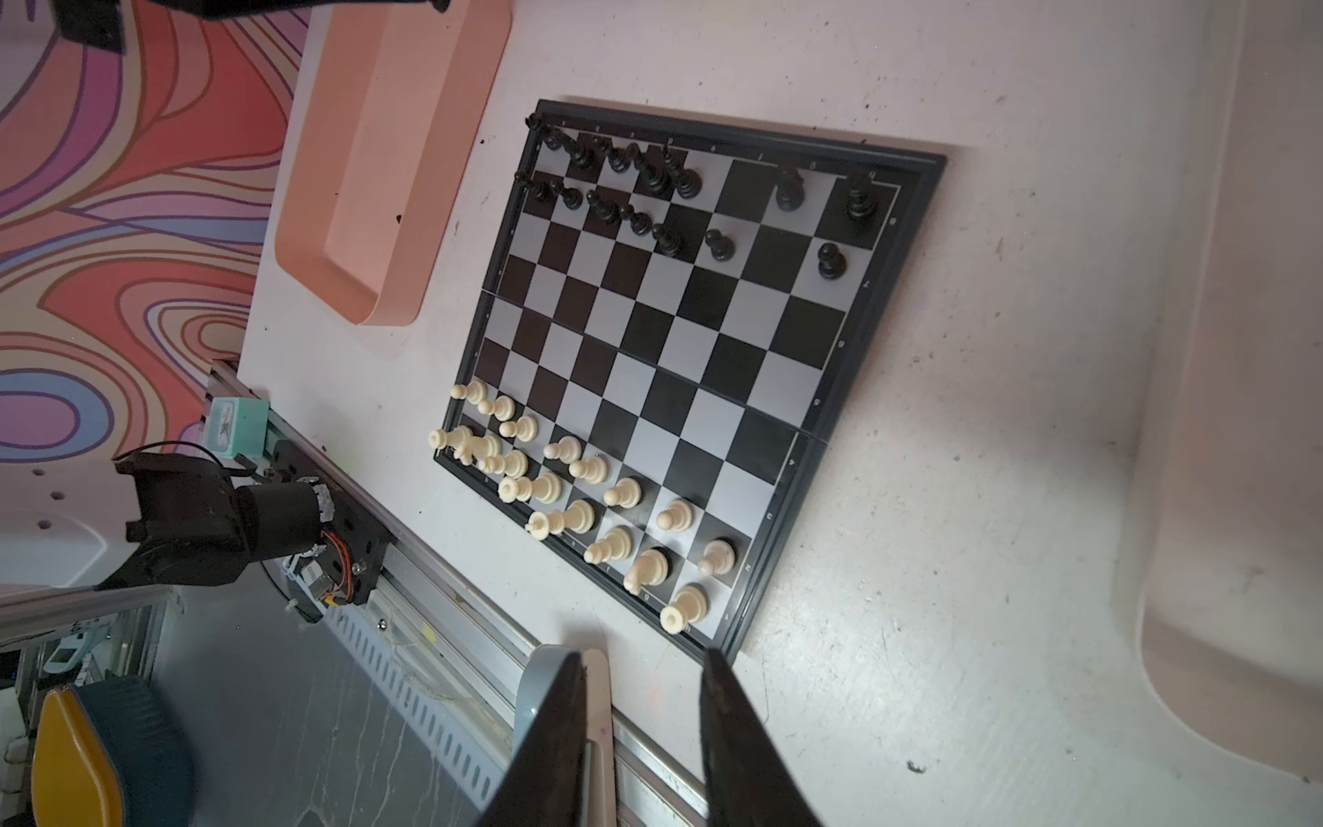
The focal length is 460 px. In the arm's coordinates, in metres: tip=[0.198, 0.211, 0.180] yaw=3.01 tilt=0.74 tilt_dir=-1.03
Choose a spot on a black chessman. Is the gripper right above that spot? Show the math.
Black chessman: pixel (686, 179)
Spot straight below the gripper: (784, 548)
Gap right in the image ≈ -0.043 m
Gap up in the image ≈ 0.180 m
Image right, in the arm's axes = (cos(yaw), sin(yaw)) = (cos(3.01), sin(3.01)) = (-0.991, 0.131)
Image up, in the arm's axes = (-sin(yaw), cos(yaw)) = (-0.131, -0.991)
Move = gap right · image right + gap up · image up = -0.043 · (-0.991, 0.131) + 0.180 · (-0.131, -0.991) = (0.019, -0.184) m
Target = tip + move = (0.198, 0.211) + (0.019, -0.184) = (0.217, 0.027) m
Length of the move = √(0.019² + (-0.184)²) = 0.185 m
Lined up (within 0.02 m)? 0.185 ≥ 0.02, so no
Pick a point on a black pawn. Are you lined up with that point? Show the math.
Black pawn: pixel (829, 253)
Spot straight below the gripper: (784, 548)
Gap right in the image ≈ 0.027 m
Gap up in the image ≈ 0.126 m
Image right, in the arm's axes = (cos(yaw), sin(yaw)) = (cos(3.01), sin(3.01)) = (-0.991, 0.131)
Image up, in the arm's axes = (-sin(yaw), cos(yaw)) = (-0.131, -0.991)
Move = gap right · image right + gap up · image up = 0.027 · (-0.991, 0.131) + 0.126 · (-0.131, -0.991) = (-0.043, -0.121) m
Target = tip + move = (0.198, 0.211) + (-0.043, -0.121) = (0.155, 0.090) m
Length of the move = √((-0.043)² + (-0.121)²) = 0.128 m
Lined up (within 0.02 m)? 0.128 ≥ 0.02, so no
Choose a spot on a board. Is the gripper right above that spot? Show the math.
Board: pixel (691, 360)
Spot straight below the gripper: (784, 548)
Gap right in the image ≈ -0.046 m
Gap up in the image ≈ 0.090 m
Image right, in the arm's axes = (cos(yaw), sin(yaw)) = (cos(3.01), sin(3.01)) = (-0.991, 0.131)
Image up, in the arm's axes = (-sin(yaw), cos(yaw)) = (-0.131, -0.991)
Move = gap right · image right + gap up · image up = -0.046 · (-0.991, 0.131) + 0.090 · (-0.131, -0.991) = (0.034, -0.095) m
Target = tip + move = (0.198, 0.211) + (0.034, -0.095) = (0.232, 0.116) m
Length of the move = √(0.034² + (-0.095)²) = 0.101 m
Lined up (within 0.02 m)? 0.101 ≥ 0.02, so no
